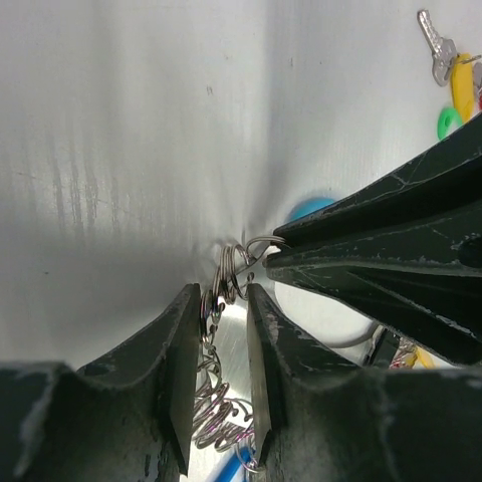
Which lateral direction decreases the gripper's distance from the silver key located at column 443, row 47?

Right.

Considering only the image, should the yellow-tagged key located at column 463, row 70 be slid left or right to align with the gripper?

Left.

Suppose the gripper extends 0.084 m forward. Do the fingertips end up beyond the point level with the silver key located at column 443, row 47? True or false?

False.

